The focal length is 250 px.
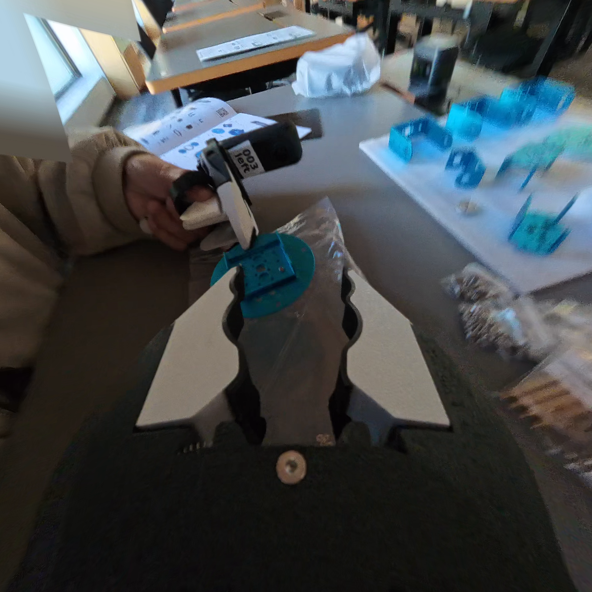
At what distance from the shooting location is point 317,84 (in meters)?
0.516

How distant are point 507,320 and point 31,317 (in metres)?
0.425

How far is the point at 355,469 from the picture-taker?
4.9cm

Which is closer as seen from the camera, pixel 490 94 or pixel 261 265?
pixel 261 265

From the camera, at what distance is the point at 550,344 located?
170 millimetres

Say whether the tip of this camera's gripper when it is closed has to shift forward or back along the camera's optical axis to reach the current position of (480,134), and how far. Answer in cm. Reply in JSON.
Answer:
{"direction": "forward", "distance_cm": 20.0}

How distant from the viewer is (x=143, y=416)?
0.063 meters

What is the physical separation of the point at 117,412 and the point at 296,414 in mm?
138

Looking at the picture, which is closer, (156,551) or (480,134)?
(156,551)

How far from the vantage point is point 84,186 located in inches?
10.49

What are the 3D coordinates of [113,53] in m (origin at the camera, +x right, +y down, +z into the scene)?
(-2.437, -3.235, 3.313)

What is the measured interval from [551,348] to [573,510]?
91mm

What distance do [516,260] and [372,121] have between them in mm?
356

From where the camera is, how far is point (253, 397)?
0.630ft

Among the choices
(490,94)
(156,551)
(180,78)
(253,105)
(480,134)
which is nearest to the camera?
(156,551)

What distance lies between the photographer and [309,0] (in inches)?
119.78

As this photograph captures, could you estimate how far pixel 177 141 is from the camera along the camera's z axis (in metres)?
0.488

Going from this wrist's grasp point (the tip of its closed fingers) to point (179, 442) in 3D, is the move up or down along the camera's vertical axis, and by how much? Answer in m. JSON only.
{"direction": "down", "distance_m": 0.049}

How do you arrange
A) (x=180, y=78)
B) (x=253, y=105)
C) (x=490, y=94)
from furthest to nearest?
(x=180, y=78) > (x=253, y=105) > (x=490, y=94)

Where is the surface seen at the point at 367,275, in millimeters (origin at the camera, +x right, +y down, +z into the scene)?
(70, -20, 243)

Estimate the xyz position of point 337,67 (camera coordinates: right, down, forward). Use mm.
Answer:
(81, -450, 488)

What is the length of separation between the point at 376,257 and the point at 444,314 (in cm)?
8.3

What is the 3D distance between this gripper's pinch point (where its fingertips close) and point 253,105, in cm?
60.1

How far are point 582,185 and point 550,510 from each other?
0.316 m

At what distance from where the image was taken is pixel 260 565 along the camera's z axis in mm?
38

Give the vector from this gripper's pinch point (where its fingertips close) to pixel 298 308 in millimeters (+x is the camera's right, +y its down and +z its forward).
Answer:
(3, 27, 81)

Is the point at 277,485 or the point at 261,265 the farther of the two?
the point at 261,265
